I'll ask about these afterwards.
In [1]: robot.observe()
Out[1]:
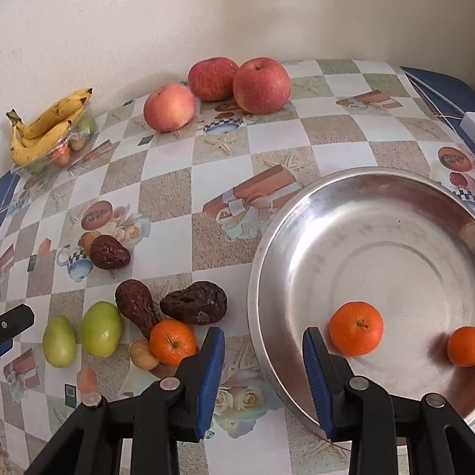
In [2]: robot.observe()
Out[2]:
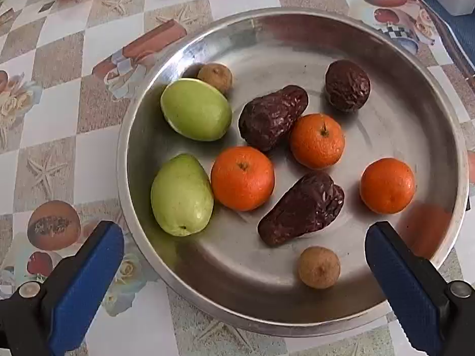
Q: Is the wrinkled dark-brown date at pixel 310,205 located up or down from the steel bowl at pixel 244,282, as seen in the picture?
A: up
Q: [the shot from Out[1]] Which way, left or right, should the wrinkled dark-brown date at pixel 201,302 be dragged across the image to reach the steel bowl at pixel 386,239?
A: right
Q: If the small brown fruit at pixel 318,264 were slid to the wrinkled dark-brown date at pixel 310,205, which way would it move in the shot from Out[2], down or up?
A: up
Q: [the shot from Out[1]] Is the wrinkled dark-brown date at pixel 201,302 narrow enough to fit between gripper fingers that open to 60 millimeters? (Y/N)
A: Y
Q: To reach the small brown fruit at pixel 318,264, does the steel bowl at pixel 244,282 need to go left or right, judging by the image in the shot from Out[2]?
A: right
